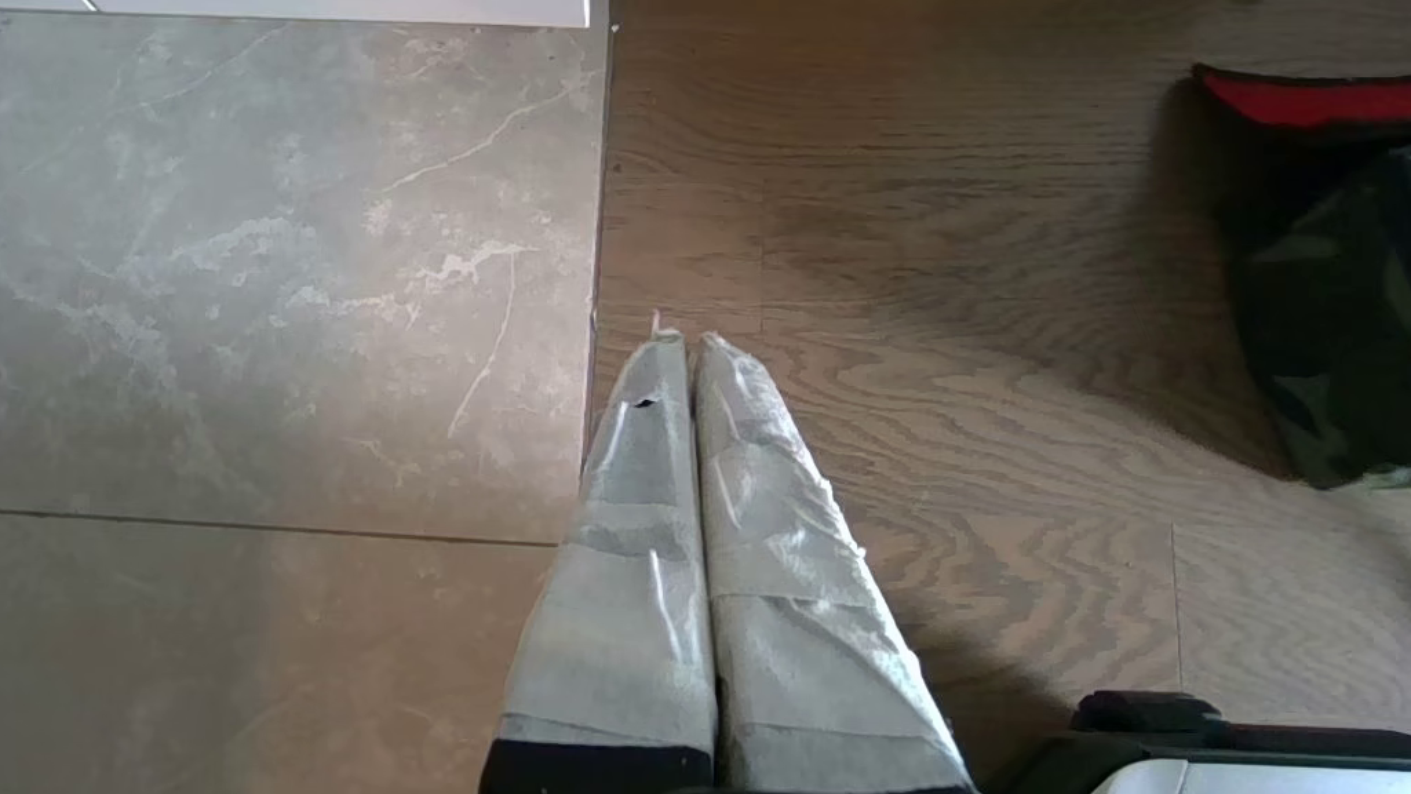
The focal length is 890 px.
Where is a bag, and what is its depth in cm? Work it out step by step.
Pixel: (1362, 316)
Opposite edges: (1356, 171), (1356, 483)
Apparent size = 483 - 171 = 312 px
Real size ≈ 21.1 cm
Depth = focal length × real size / apparent size = 890 × 21.1 / 312 = 60.2 cm
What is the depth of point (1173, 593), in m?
0.657
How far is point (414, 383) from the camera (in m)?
0.696
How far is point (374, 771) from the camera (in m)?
0.632
